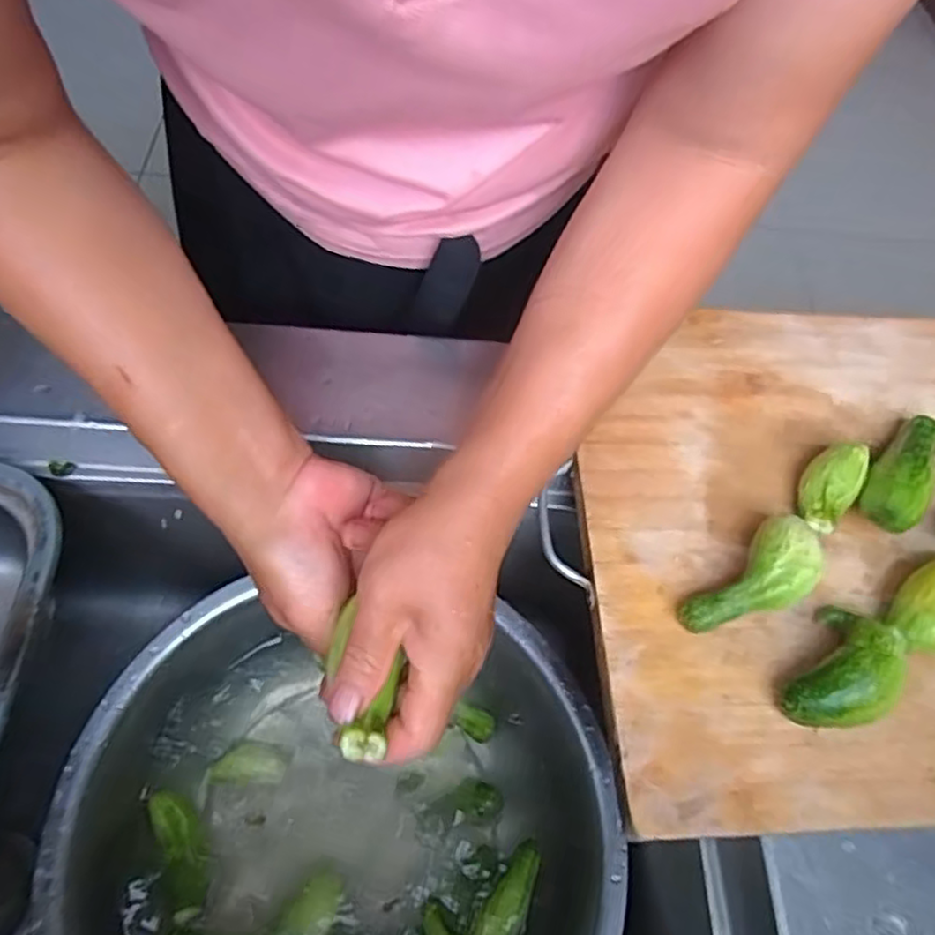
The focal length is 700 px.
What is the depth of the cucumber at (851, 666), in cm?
35.5
